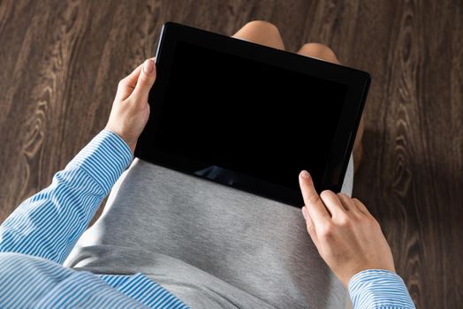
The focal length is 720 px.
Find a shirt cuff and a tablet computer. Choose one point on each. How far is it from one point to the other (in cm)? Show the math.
Shirt cuff: at (104, 159), depth: about 87.8 cm
Tablet computer: at (250, 114), depth: about 91.0 cm
Gap across the image: about 18.6 cm
Depth gap = 91.0 - 87.8 = 3.2 cm
Straight-line distance = sqrt(gap across the image^2 + depth gap^2) = sqrt(18.6^2 + 3.2^2) = 18.9 cm
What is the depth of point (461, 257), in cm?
124.9
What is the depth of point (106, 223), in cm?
92.0
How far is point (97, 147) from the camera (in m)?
0.880
